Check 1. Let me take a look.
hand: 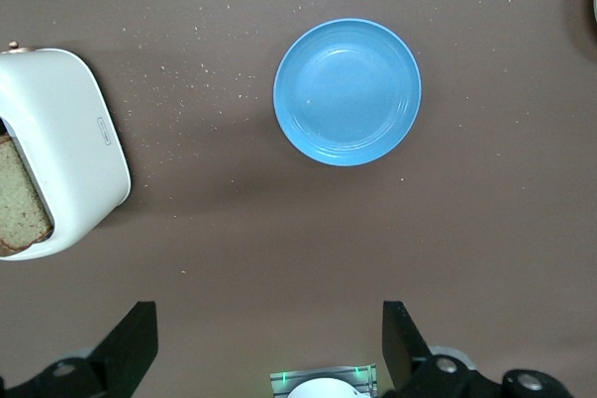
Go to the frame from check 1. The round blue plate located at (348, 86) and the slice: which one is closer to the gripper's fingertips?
slice

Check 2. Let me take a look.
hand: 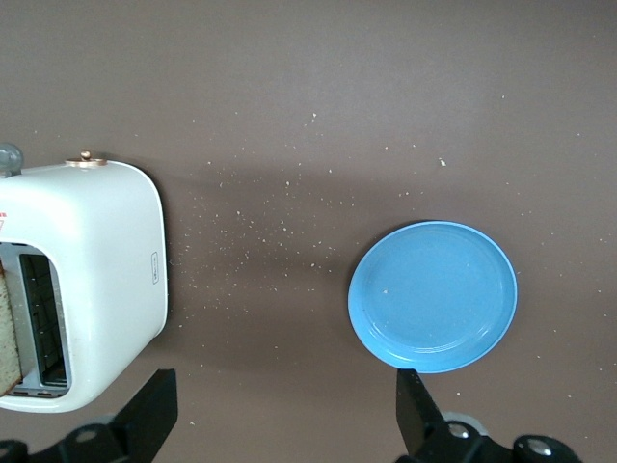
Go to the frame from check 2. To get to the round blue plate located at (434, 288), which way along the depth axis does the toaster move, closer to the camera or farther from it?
farther

